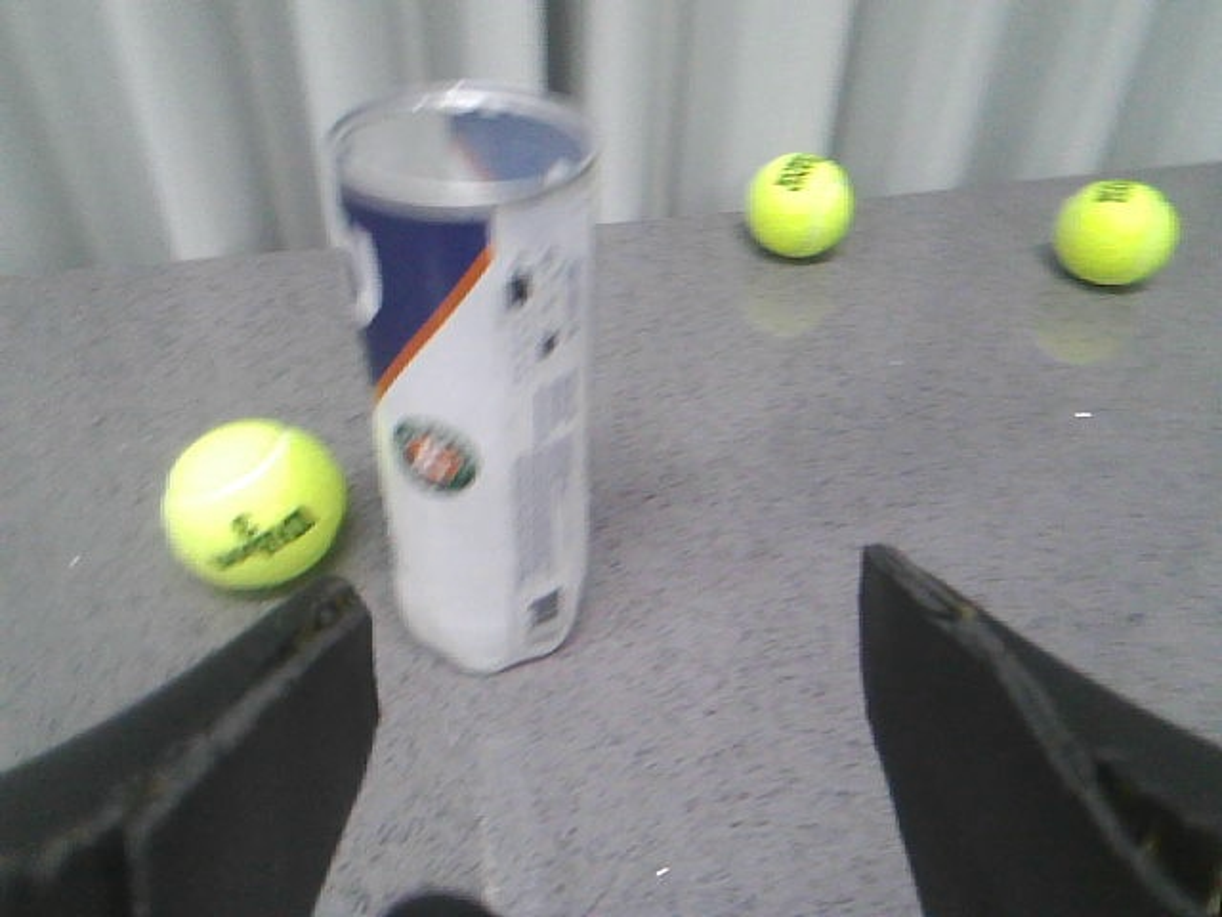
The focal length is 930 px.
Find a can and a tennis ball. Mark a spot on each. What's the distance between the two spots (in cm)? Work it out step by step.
Can: pixel (485, 505), depth ~ 29.8 cm
Tennis ball: pixel (256, 491), depth ~ 35.4 cm
Offset across the image ~ 9.4 cm
Depth offset = 35.4 - 29.8 = 5.6 cm
Straight-line distance = sqrt(offset across the image**2 + depth offset**2) = sqrt(9.4**2 + 5.6**2) = 10.9 cm
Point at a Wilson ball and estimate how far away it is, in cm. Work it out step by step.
Location: (1117, 228)
Edge pixels: (1116, 180), (1116, 285)
Size in the image = 285 - 180 = 105 px
Physical size ~ 6.5 cm
Distance from the camera = focal length * physical size / size in the image = 930 * 6.5 / 105 = 57.6 cm
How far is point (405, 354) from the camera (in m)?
0.262
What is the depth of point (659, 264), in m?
0.612
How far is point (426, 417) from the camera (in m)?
0.276
